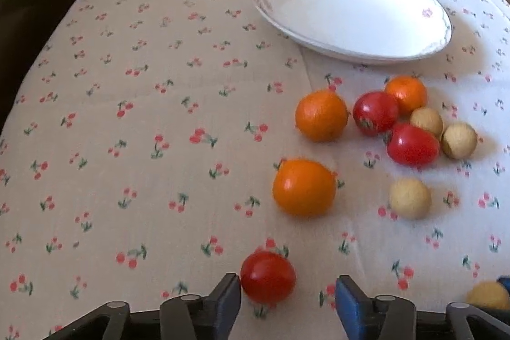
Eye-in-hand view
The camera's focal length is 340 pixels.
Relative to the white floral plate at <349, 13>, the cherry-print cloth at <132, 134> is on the left in the image.
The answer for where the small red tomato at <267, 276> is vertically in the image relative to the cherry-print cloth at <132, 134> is down.
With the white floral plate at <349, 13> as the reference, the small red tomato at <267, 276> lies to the left in the picture.
